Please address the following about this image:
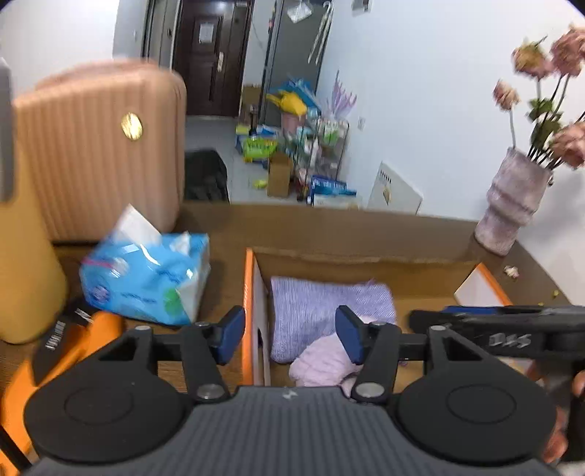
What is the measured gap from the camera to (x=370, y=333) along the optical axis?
100 mm

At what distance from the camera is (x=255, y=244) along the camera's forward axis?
1.322ft

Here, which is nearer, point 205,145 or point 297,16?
point 297,16

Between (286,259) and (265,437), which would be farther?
(286,259)

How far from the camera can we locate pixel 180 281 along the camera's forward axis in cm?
25.3

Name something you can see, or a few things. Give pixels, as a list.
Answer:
- tall yellow plastic jug [26, 256]

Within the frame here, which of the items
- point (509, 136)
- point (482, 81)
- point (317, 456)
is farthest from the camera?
point (482, 81)

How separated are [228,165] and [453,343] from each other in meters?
2.665

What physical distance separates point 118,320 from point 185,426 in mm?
259

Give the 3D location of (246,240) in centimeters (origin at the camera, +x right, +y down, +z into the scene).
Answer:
(-6.8, -0.7, 40.6)

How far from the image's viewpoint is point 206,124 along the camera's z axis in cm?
368.0

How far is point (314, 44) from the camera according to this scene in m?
2.221

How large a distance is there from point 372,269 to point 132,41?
3.111 m

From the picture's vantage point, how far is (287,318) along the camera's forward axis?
0.868 feet

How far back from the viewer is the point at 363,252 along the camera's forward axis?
429 mm

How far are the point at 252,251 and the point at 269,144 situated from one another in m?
2.425

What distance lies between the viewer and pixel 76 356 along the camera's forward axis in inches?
7.73

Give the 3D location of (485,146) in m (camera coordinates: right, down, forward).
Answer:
(0.686, -0.346, 0.745)
